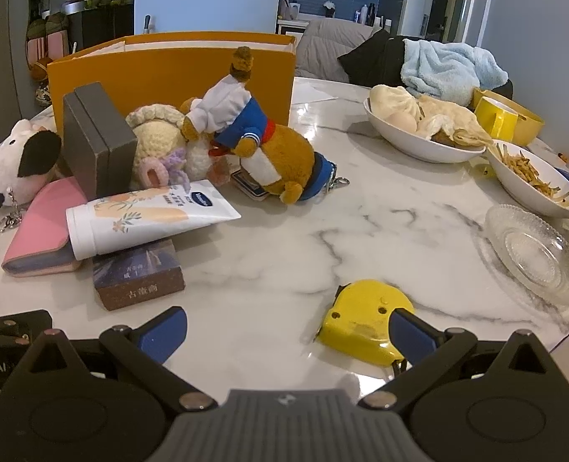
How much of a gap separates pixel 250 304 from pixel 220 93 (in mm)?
157

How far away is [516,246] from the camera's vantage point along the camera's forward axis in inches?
10.26

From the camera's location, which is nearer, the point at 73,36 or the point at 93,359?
the point at 93,359

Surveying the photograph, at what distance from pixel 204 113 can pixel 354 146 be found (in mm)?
213

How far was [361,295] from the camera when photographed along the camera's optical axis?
0.615ft

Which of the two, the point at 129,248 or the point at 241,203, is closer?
the point at 129,248

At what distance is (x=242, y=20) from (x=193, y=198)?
6.997 feet

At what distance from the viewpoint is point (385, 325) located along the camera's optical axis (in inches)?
6.65

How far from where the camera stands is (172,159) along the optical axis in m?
0.22

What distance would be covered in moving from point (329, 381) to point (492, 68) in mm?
842

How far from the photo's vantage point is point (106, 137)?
0.639 feet

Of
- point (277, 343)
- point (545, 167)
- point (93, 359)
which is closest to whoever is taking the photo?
point (93, 359)

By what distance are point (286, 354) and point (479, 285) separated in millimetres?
164

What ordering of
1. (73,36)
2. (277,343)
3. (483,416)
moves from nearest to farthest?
(483,416)
(277,343)
(73,36)

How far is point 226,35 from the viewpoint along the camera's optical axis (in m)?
0.41

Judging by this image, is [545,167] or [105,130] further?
[545,167]

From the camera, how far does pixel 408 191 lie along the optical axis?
312mm

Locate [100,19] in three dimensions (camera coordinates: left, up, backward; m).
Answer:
(1.675, 1.944, -2.042)

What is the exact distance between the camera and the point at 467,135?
1.155 ft

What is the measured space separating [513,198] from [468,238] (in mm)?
156

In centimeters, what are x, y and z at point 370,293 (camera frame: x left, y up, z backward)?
(-5.3, -3.8, -18.9)

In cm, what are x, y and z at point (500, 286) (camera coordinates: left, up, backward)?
(-18.0, -4.5, -21.8)

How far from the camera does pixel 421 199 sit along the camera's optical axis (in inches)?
11.92
